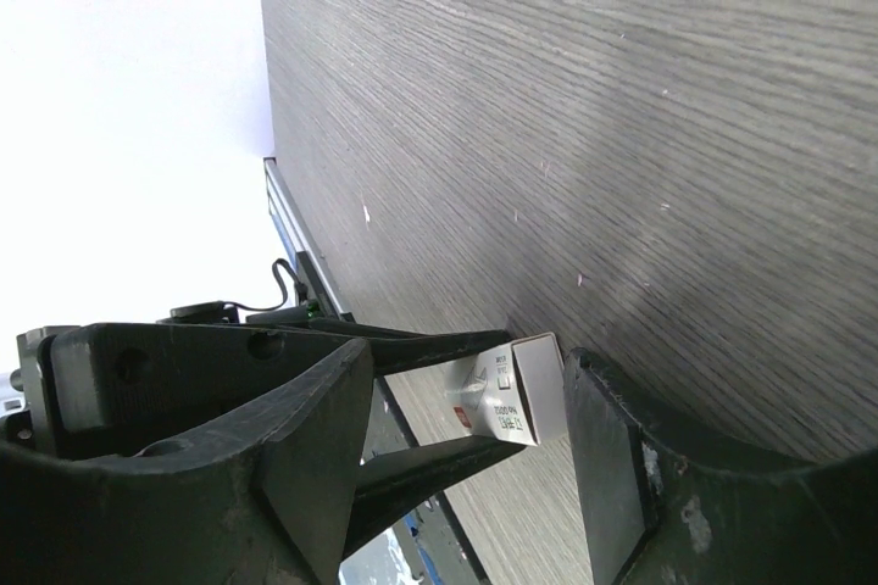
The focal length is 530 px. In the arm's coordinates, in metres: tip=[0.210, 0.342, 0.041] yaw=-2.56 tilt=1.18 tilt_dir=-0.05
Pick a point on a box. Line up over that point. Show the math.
Box: at (505, 390)
Spot straight below the gripper: (466, 353)
Offset right in the image ≈ 0.000 m
Offset up in the image ≈ -0.014 m
Image right, in the arm's axes = (cos(yaw), sin(yaw)) = (cos(-2.56), sin(-2.56)) = (-0.836, -0.549)
Image up, in the arm's axes = (-sin(yaw), cos(yaw)) = (0.549, -0.836)
Move = offset right × image right + offset up × image up = 0.000 × (-0.836, -0.549) + (-0.014) × (0.549, -0.836) = (-0.008, 0.012) m
New position = tip + move = (0.210, 0.342) + (-0.008, 0.012) = (0.202, 0.354) m
Distance to move = √((-0.008)² + 0.012²) = 0.014 m
Lined up before moving (within 0.02 m)? 0.014 < 0.02, so yes
